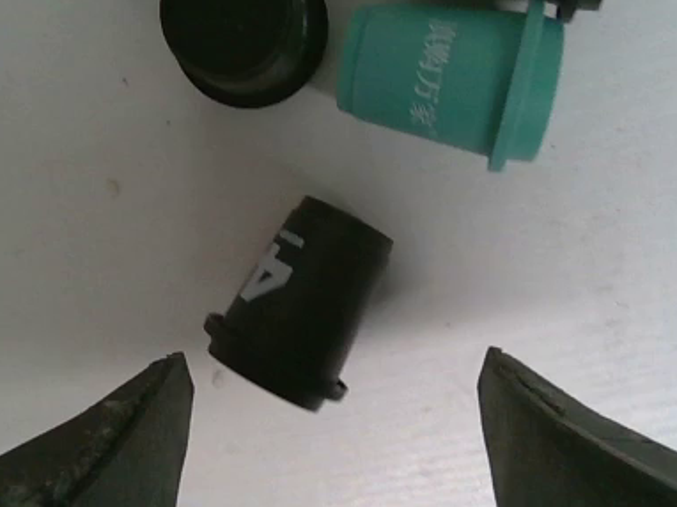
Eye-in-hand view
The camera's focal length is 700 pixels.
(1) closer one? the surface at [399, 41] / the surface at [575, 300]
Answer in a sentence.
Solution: That's the surface at [399, 41].
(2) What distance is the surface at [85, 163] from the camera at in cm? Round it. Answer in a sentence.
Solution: The depth is 17 cm.
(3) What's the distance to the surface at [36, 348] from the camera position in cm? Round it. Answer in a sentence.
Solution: The camera is 18 cm from the surface at [36, 348].
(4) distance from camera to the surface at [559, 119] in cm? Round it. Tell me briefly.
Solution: About 17 cm.
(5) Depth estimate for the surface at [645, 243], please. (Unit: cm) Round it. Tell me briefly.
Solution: Approximately 18 cm.
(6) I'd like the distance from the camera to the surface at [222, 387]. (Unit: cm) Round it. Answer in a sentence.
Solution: The depth is 18 cm.
